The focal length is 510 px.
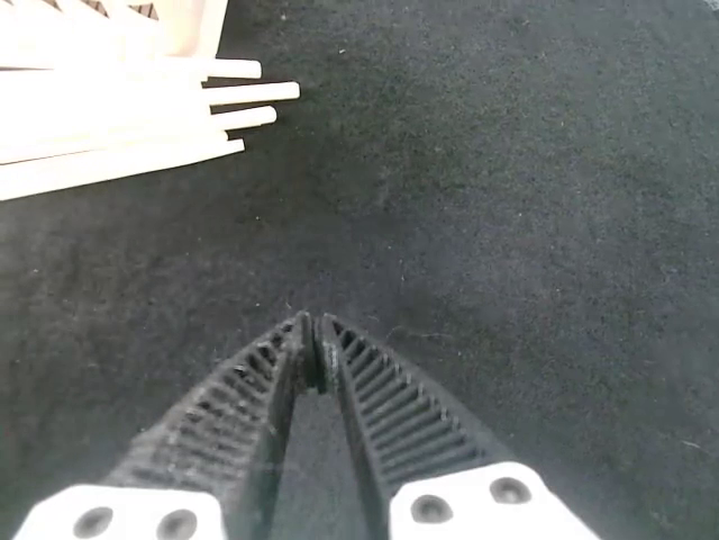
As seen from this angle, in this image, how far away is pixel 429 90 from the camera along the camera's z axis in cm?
20.2

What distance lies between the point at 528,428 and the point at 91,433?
0.138m

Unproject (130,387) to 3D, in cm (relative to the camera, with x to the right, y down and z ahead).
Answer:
(-7.1, 4.0, 16.3)

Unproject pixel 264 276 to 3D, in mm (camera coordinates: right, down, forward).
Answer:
(-31, 5, 176)

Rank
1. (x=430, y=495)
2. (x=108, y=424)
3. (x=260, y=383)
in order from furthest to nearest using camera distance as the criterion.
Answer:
(x=108, y=424) > (x=260, y=383) > (x=430, y=495)

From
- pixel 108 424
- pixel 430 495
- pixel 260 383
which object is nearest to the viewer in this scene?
pixel 430 495

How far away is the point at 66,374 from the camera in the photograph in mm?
163

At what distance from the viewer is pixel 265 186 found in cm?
18.6

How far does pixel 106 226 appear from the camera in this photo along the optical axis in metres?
0.178

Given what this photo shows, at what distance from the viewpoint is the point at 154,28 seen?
0.180 m

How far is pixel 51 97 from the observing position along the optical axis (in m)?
0.176

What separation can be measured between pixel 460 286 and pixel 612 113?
9.7cm

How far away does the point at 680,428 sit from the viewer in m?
0.170

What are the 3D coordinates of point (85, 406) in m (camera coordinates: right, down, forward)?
(-0.084, 0.045, 0.161)

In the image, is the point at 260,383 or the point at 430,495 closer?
the point at 430,495

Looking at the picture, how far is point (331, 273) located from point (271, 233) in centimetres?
2.6

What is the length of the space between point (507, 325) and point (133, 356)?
125 mm

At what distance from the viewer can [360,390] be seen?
10.9 cm

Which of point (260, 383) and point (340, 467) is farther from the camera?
point (340, 467)

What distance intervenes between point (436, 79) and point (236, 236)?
3.96 inches

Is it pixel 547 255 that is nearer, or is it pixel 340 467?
pixel 340 467

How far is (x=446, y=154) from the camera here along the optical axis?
0.638 feet

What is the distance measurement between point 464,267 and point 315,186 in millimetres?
62
